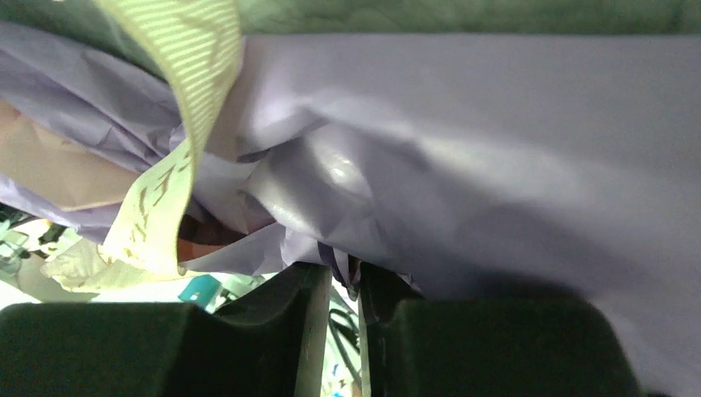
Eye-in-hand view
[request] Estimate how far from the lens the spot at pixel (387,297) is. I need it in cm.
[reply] Approx. 8.1 centimeters
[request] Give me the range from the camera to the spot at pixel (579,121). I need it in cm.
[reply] Approx. 6.1 centimeters
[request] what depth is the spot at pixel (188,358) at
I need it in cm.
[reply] Approx. 3.3 centimeters
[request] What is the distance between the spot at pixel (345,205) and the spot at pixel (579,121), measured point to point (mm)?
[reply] Approx. 57 millimeters
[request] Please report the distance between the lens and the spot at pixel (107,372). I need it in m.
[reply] Approx. 0.029 meters
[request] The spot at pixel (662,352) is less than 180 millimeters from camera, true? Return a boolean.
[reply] True
